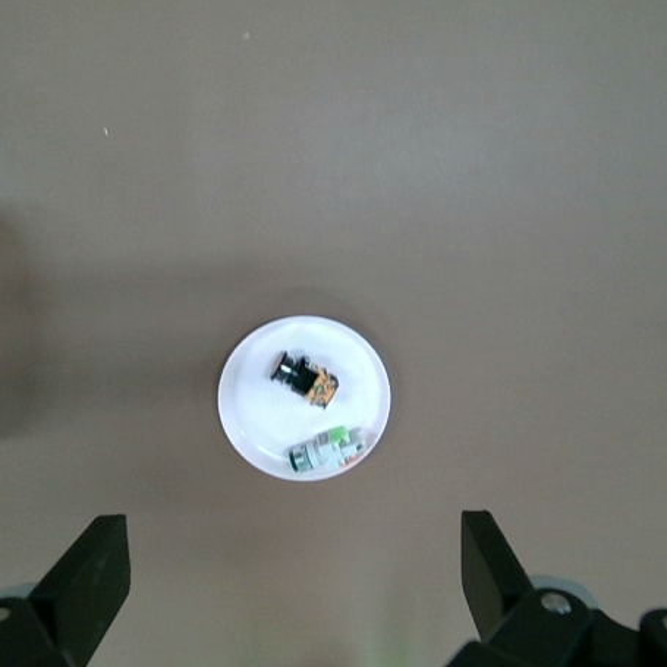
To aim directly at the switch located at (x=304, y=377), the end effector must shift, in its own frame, down.
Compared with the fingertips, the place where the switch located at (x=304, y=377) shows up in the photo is higher.
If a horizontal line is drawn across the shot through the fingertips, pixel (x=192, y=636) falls below it.
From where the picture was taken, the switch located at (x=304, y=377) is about 59 cm away.
